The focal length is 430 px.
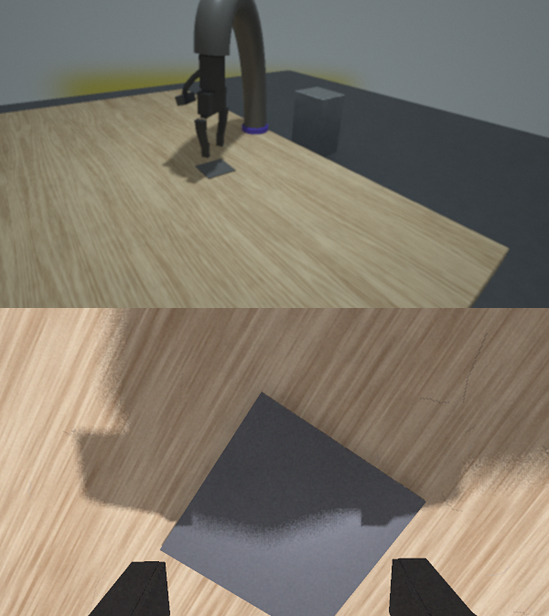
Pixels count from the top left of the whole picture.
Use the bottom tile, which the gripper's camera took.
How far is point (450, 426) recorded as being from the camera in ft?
0.536

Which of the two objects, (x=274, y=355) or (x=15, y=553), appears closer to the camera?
(x=274, y=355)

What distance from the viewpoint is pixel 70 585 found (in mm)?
185

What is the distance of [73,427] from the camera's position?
0.550ft

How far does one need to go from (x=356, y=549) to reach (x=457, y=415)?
0.213ft

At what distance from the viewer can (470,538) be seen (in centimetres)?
17.4

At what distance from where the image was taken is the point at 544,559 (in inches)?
6.92

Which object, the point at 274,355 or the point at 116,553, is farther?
the point at 116,553

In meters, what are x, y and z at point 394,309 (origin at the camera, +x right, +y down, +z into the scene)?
(0.043, -0.055, 0.154)

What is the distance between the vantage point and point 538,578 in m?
0.178

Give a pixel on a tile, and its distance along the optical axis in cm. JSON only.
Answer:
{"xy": [290, 518], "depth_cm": 17.1}

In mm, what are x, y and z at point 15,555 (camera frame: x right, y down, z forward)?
(-110, 40, 182)

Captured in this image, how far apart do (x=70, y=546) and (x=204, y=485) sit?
0.065m

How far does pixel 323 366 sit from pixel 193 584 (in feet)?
0.344

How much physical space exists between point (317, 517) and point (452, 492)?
0.054 metres

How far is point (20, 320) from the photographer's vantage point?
0.520ft

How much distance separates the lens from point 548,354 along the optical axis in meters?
0.156
